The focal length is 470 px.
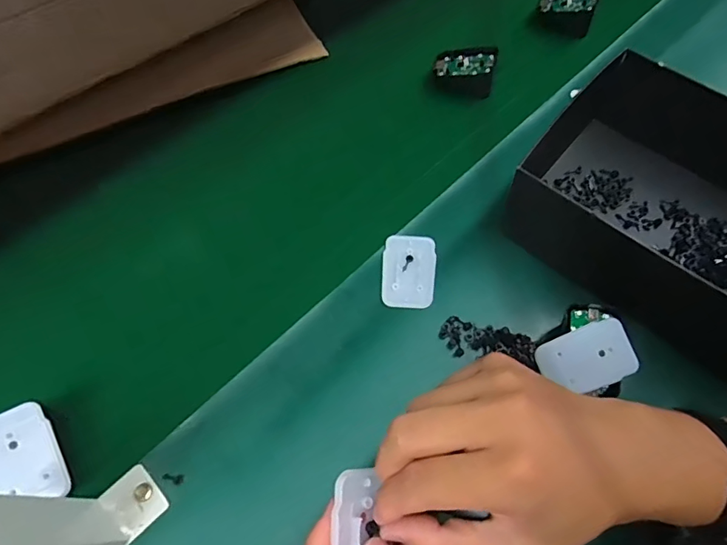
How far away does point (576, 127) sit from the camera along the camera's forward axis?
0.455 meters

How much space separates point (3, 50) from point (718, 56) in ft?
2.792

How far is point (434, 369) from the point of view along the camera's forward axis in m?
0.368

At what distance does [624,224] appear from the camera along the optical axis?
41.2 cm

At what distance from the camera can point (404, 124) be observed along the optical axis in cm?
51.5

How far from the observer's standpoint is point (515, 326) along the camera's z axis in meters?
0.377

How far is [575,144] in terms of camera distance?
0.452 metres

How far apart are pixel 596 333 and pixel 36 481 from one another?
0.398m

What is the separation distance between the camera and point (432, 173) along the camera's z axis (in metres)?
0.491

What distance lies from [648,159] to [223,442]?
1.553ft

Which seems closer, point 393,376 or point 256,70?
point 393,376

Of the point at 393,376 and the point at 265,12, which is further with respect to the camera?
the point at 265,12

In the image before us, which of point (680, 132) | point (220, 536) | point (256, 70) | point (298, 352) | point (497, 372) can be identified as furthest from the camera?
point (256, 70)

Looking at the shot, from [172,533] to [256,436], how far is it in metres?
0.078

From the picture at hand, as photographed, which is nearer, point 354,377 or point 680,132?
point 354,377

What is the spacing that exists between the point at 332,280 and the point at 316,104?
0.209 m

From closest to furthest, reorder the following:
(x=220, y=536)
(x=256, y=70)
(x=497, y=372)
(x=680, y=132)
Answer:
(x=497, y=372) → (x=220, y=536) → (x=680, y=132) → (x=256, y=70)

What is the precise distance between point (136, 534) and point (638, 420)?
0.326m

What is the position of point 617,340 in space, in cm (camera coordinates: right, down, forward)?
(18.7, 5.0, 32.9)

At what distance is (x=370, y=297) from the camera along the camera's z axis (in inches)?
15.55

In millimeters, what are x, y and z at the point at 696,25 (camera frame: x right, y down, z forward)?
(441, -328, 582)

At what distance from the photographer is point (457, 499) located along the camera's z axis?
0.629 feet

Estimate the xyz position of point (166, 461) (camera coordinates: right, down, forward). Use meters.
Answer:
(-0.139, 0.135, 0.352)
